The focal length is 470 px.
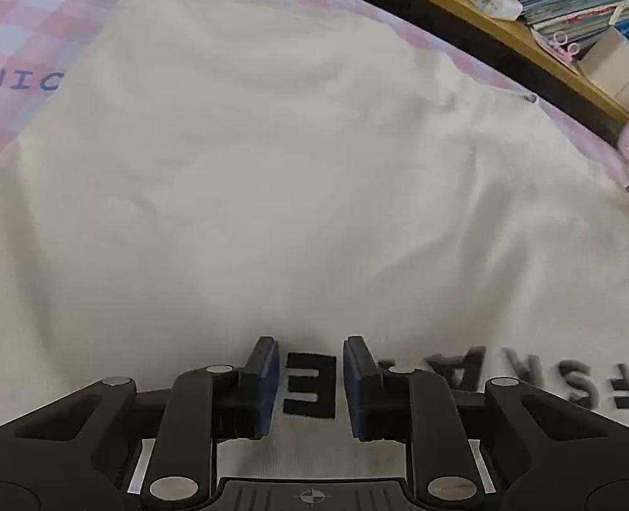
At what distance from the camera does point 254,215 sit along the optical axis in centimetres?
18.0

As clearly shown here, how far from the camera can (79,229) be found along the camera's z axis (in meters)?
0.143

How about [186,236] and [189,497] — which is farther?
[186,236]

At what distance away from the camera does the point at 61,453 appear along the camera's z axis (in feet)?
0.204

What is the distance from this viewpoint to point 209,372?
9.6cm

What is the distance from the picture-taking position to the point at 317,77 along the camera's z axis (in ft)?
0.860

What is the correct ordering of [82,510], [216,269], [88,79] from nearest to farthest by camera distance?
[82,510], [216,269], [88,79]

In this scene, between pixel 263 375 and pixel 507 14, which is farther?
pixel 507 14

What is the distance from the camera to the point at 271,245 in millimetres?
176

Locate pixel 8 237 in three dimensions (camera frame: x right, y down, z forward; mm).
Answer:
(-97, -5, 128)

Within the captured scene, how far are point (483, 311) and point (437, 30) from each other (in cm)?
35.6

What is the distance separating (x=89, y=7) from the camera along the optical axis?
0.787 feet

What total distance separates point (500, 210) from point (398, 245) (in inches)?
3.29

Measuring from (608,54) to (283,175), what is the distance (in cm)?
48.2

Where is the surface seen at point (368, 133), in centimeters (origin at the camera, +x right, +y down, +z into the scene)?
(2.9, -6.4, 24.3)

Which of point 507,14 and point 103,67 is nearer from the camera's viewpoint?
point 103,67

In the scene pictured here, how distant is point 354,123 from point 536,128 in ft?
0.616

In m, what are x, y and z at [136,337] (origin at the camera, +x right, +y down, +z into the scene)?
(-0.053, 0.025, 0.135)

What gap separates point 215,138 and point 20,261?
102 millimetres

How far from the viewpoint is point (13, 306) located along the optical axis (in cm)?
12.1

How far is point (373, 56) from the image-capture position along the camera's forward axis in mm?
297

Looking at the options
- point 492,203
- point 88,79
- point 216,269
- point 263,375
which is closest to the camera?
point 263,375

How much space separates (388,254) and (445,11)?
1.162 ft
